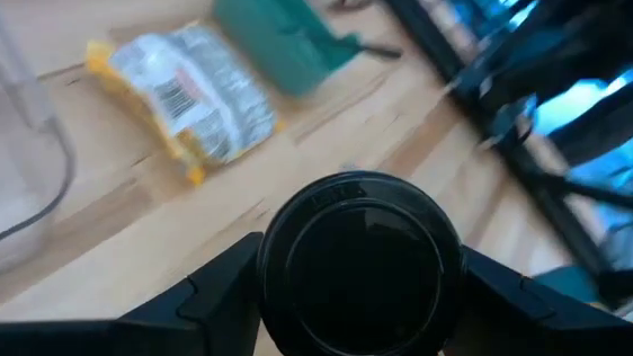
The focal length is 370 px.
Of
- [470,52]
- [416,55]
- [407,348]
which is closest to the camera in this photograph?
[407,348]

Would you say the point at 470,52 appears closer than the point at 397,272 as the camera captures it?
No

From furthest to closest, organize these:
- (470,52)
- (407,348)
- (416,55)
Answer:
(470,52), (416,55), (407,348)

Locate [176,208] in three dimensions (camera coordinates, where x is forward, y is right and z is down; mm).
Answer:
(289, -112, 25)

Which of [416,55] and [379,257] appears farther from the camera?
[416,55]

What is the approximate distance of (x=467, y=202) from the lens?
1.637 ft

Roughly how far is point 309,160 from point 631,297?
554mm

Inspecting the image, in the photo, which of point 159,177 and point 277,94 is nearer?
point 159,177

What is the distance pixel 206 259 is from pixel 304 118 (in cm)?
18.6

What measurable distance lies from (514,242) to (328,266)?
0.53 meters

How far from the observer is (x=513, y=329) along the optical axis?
6.3cm

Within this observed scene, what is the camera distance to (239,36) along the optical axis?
0.38 m

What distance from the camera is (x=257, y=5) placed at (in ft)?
1.10

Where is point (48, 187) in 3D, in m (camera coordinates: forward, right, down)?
(0.248, -0.185, 0.007)

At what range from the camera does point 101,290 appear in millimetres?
242

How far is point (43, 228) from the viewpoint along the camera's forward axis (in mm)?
237

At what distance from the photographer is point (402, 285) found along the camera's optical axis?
0.08 m

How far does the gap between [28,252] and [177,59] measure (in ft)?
0.56

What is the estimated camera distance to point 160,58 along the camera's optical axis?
0.28 m

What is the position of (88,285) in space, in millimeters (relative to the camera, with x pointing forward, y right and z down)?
(239, -152, 72)

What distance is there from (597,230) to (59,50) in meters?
0.83

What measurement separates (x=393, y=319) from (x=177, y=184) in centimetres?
25.7

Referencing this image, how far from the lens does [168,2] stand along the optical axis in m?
0.36
